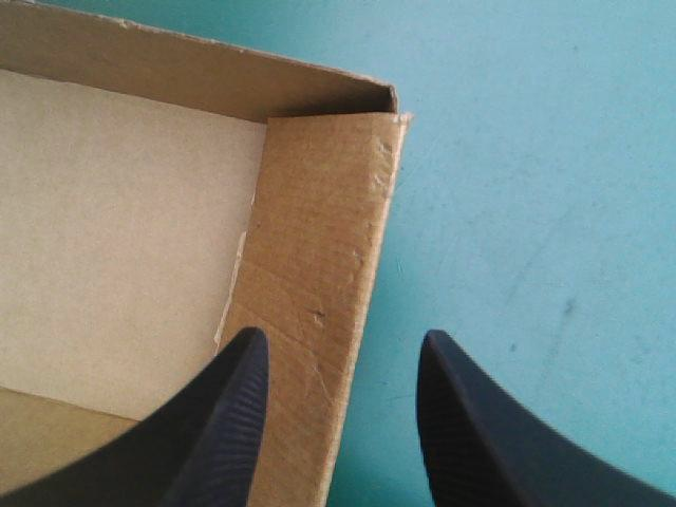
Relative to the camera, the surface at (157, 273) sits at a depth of 0.278 m.
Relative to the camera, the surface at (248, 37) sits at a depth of 0.297 m.
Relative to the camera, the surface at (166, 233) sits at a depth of 0.278 m.
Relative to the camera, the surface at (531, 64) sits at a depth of 0.290 m.
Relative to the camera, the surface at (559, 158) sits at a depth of 0.288 m.
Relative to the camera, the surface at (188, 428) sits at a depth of 0.077 m.
